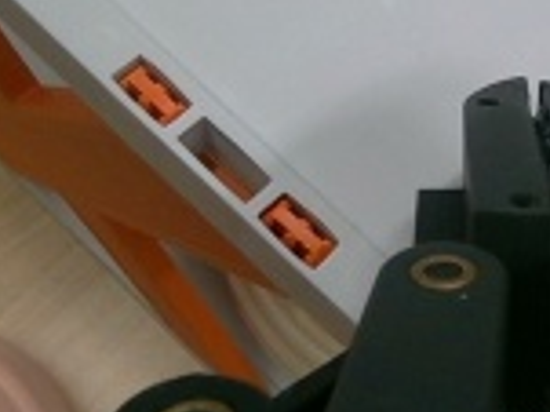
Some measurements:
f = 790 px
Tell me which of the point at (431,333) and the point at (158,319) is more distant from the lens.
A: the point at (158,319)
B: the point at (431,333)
A: the point at (158,319)
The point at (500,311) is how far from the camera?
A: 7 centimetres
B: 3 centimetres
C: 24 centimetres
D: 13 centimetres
A: 7 centimetres
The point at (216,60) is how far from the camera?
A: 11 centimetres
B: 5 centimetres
A: 11 centimetres
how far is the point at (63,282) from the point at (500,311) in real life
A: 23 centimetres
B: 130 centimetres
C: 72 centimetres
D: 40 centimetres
A: 23 centimetres
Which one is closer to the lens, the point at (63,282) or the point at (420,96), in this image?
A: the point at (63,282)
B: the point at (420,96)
B: the point at (420,96)
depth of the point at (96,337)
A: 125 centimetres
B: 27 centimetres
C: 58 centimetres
B: 27 centimetres
